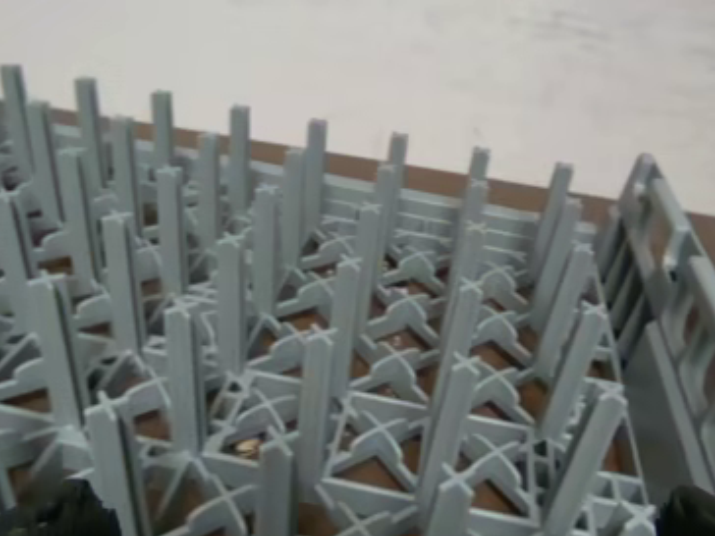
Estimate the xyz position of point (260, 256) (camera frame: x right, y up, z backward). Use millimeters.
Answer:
(-51, 6, -341)

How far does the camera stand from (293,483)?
0.639 feet

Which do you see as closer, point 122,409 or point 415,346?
point 122,409

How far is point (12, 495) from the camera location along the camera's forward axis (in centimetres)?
25.1

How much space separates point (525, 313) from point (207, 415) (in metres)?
0.206

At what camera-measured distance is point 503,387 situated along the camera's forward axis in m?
0.319

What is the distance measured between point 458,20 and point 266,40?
6.61 inches

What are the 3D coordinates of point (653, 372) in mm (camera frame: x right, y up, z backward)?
(145, -51, -306)

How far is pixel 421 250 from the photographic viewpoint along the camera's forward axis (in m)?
0.458

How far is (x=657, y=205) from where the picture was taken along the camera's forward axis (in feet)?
1.170

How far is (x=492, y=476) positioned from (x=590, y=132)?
0.383 metres

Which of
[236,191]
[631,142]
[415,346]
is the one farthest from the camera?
[631,142]

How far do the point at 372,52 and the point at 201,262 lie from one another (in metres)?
0.267

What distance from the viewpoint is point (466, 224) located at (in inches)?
14.68

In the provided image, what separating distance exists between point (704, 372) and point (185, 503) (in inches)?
8.77

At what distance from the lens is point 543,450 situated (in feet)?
0.981

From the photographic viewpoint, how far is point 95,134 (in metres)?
0.452

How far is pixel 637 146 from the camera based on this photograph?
0.564 metres

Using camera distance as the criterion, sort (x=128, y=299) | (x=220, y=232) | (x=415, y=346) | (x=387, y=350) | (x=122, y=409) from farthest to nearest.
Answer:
(x=220, y=232) → (x=415, y=346) → (x=387, y=350) → (x=128, y=299) → (x=122, y=409)

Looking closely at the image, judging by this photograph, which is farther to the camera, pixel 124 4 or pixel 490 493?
pixel 124 4

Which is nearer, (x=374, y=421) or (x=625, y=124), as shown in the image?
(x=374, y=421)

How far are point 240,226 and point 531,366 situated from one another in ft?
0.721

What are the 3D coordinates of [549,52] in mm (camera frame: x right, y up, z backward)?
(161, 182, -537)
